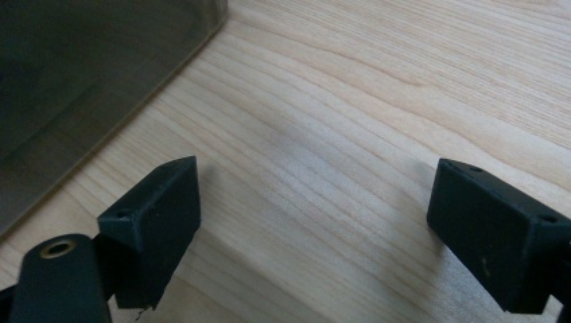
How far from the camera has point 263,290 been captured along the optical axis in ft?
0.297

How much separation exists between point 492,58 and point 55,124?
180 mm

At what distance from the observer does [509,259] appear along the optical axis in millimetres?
63

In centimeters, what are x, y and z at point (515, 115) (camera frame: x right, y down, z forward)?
(9.6, -1.9, 12.1)

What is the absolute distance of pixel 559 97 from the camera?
0.125 m

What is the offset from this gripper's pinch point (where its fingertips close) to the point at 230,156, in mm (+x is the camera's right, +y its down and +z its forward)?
(-30, -8, 0)

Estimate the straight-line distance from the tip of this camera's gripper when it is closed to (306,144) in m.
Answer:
0.013

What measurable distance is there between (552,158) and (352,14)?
0.357ft

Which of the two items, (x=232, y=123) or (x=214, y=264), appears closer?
(x=214, y=264)

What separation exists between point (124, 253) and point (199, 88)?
0.280ft

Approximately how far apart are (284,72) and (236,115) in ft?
0.103

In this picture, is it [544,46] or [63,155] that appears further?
[544,46]

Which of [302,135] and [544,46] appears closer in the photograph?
[302,135]

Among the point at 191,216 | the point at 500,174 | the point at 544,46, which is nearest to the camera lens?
the point at 191,216

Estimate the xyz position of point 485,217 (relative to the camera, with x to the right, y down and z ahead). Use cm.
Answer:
(4.7, 1.3, 6.9)

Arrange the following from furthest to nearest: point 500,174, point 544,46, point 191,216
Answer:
point 544,46, point 500,174, point 191,216

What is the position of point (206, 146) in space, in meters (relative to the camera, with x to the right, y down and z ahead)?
(-0.031, -0.006, 0.115)

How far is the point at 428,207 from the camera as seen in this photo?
101mm

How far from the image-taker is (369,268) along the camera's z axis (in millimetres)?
93

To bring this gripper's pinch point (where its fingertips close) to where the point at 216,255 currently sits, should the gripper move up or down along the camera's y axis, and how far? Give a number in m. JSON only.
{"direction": "down", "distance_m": 0.024}

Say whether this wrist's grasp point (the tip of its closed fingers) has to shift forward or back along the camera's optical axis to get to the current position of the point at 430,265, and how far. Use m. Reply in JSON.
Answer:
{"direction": "back", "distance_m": 0.019}

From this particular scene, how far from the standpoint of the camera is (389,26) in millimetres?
147

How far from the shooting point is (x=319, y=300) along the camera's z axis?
89 mm

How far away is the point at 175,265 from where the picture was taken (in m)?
0.075

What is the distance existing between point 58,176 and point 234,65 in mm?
83

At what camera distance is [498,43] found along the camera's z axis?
141 millimetres

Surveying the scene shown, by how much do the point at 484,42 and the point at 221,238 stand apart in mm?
152
